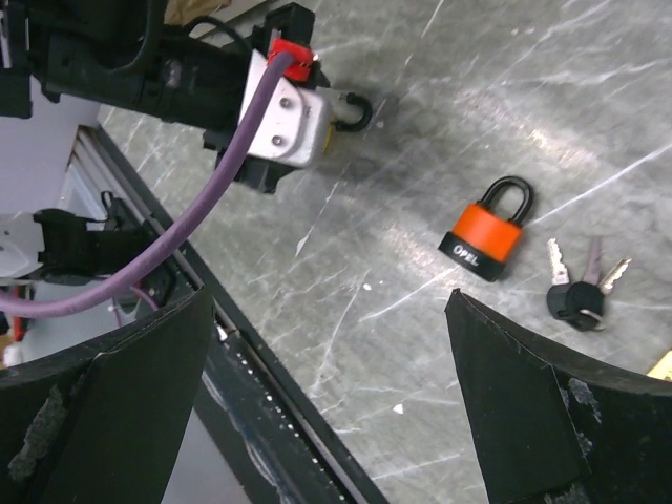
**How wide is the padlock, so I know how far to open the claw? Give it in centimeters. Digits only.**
4.0

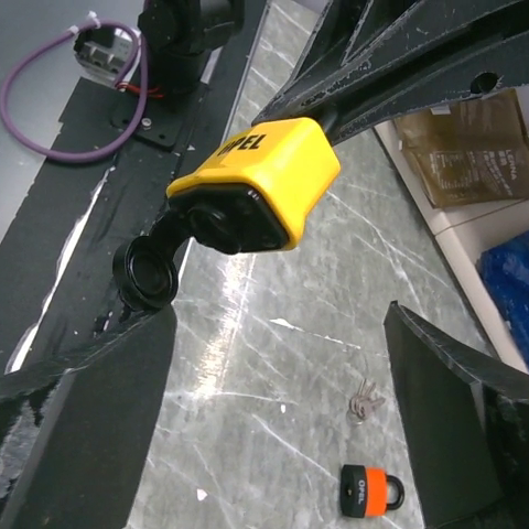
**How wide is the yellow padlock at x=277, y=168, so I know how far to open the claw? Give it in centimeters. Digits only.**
5.0

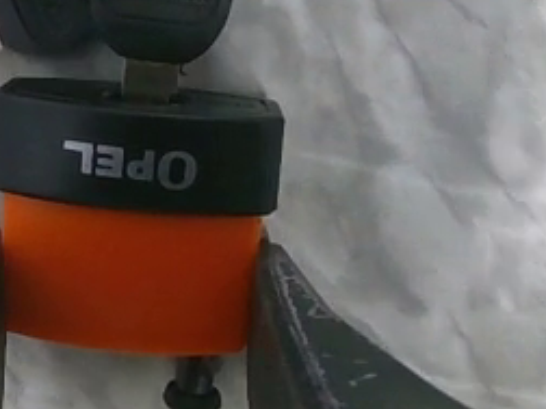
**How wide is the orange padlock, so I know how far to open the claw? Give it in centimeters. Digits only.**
4.1

